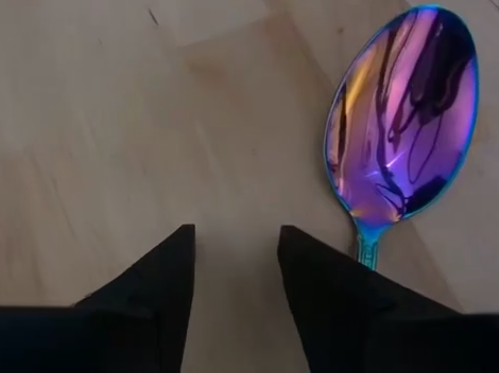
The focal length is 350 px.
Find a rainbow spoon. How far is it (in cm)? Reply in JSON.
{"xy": [401, 112], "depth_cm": 8.8}
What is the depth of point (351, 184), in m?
0.092
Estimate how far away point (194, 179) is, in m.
0.110
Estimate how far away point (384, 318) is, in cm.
5.6
